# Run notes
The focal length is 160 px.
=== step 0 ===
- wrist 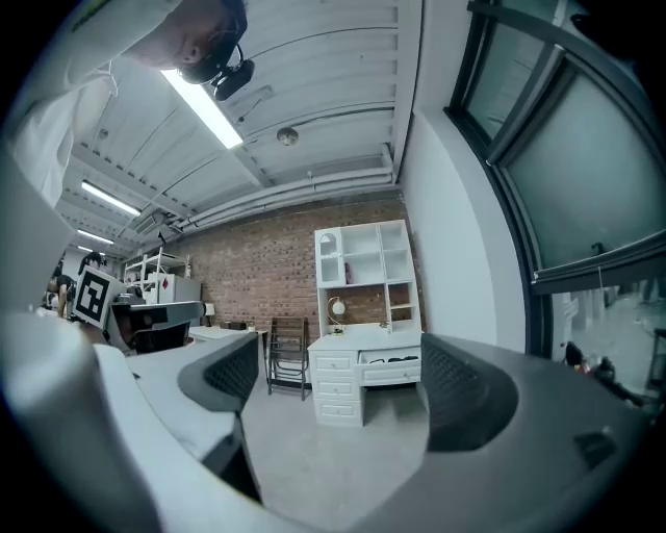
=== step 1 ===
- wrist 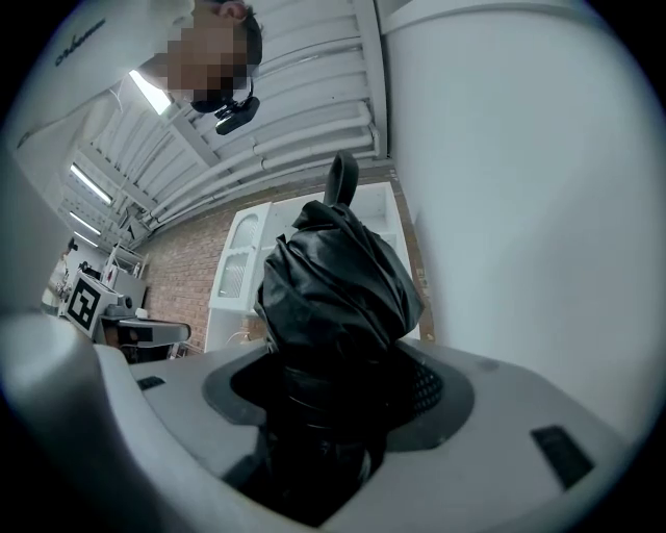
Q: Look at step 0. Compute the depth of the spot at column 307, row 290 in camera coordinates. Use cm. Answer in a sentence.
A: That's 203cm.
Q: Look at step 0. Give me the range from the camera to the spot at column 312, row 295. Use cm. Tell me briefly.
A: About 201cm from the camera.
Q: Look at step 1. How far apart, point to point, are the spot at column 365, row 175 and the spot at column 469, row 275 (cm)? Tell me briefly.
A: Estimated: 124cm.
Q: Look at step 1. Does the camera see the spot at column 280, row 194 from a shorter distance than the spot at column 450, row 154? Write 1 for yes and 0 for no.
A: 0
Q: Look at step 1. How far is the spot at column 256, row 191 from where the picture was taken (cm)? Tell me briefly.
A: About 162cm from the camera.
